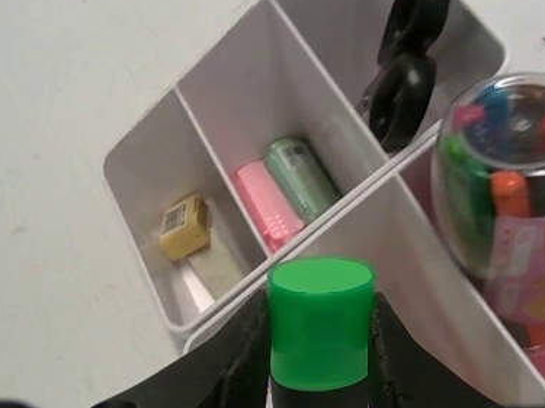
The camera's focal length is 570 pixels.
distance camera the fat tube near (529,205)
Say it as you would aloud.
Answer: One hundred forty millimetres
What's the distance to the containers near (228,90) from the camera position? Say it as you would aloud.
Answer: Two hundred fifty-seven millimetres
Edge to edge, how wide is the small yellow block near (186,224)? Say it as you would aloud.
Answer: Twenty-nine millimetres
